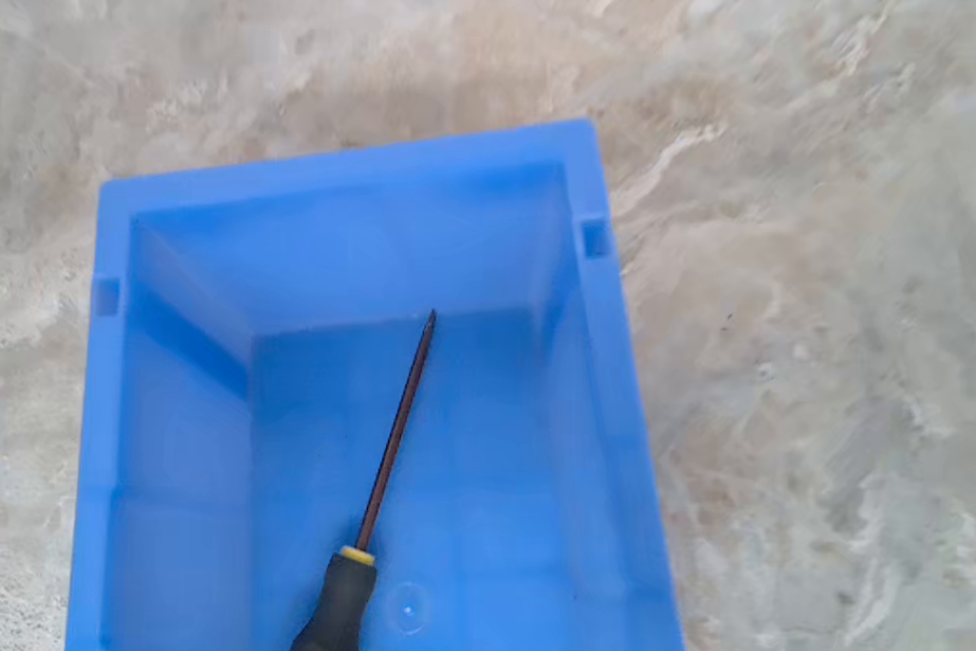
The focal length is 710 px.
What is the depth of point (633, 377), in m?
0.186
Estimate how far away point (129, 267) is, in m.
0.216
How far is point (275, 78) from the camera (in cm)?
36.8
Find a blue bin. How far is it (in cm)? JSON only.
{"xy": [276, 272], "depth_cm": 25.9}
